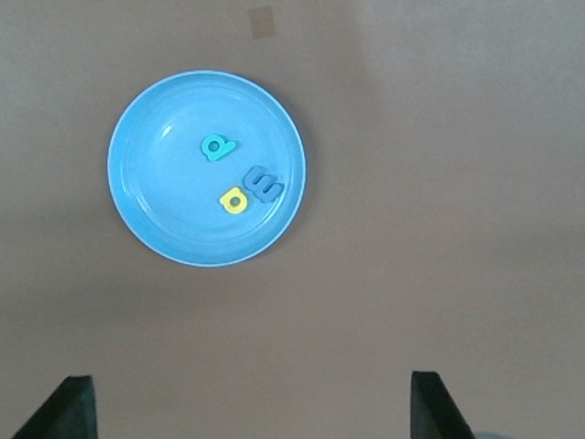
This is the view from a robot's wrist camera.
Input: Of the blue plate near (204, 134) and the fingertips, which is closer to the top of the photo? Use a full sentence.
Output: The blue plate near (204, 134) is closer to the top edge than the fingertips.
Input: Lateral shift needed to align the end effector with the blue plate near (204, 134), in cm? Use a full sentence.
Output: The TCP must translate sideways to align with the blue plate, by 7.8 centimetres left.
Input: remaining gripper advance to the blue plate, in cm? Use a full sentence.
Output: Moving straight along its axis, the tool tip reaches the level of the blue plate after 39.4 centimetres.
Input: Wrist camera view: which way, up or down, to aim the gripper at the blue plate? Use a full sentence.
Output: For the jaws to point directly at the blue plate, the camera frame direction is up.
